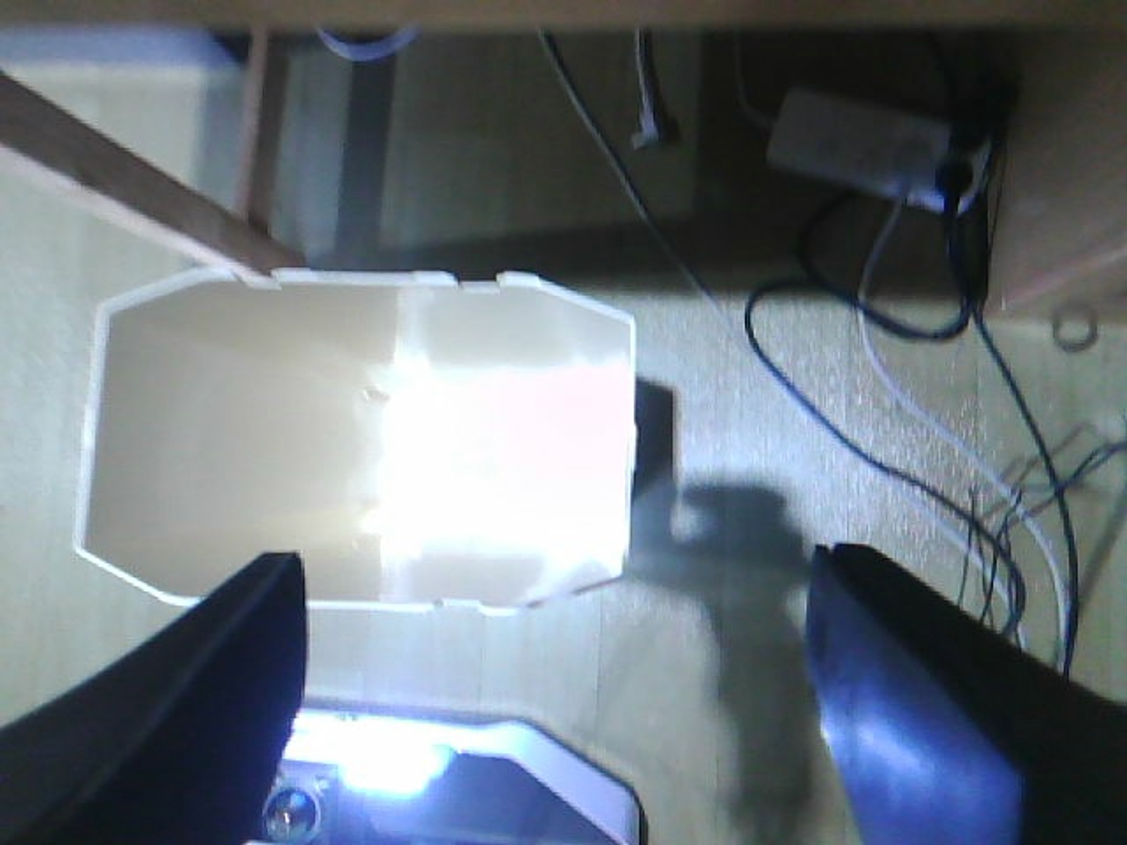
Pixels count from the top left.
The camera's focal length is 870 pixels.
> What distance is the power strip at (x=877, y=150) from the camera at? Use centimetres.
94.6 centimetres
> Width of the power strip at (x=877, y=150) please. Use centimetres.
9.4 centimetres
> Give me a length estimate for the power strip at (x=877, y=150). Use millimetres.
179 millimetres
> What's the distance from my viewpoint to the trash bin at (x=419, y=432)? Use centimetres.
82.2 centimetres
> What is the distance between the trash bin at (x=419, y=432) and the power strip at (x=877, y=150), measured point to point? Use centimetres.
57.6 centimetres
